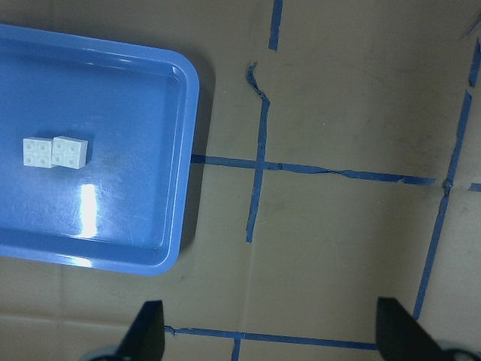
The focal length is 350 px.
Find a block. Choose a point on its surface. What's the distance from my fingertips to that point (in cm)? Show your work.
Where the fingertips would meet: at (267, 306), depth ≈ 16.0 cm
Block: at (69, 150), depth ≈ 40.6 cm
Ahead = object depth - fingertip depth = 40.6 - 16.0 = 24.6 cm
Right of the fingertips ≈ -21.2 cm
Down from the fingertips ≈ -9.2 cm
Total distance = √(ahead² + right² + down²) = √(24.6² + (-21.2)² + (-9.2)²) = 33.8 cm
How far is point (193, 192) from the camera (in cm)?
43.7
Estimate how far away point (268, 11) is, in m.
0.393
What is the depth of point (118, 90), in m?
0.410
